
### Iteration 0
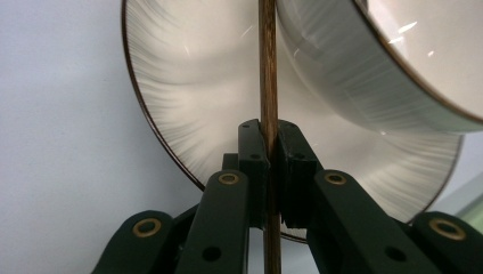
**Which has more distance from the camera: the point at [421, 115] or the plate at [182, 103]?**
The plate at [182, 103], it's more distant.

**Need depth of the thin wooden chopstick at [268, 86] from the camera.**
I'd estimate 9.3 centimetres.

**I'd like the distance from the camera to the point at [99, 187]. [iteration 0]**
It's roughly 10.3 centimetres from the lens.


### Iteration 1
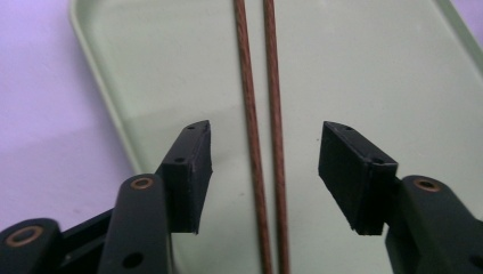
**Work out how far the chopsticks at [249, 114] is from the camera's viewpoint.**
Looks like 14.8 centimetres.

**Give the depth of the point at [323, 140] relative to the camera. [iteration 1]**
About 9.9 centimetres from the camera.

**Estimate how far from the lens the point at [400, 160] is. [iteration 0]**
Somewhere near 13.4 centimetres.

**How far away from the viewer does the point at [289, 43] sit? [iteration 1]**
Approximately 18.1 centimetres.

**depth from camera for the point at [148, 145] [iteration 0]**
Estimated at 11.2 centimetres.

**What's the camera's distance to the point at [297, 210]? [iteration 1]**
Close to 14.2 centimetres.

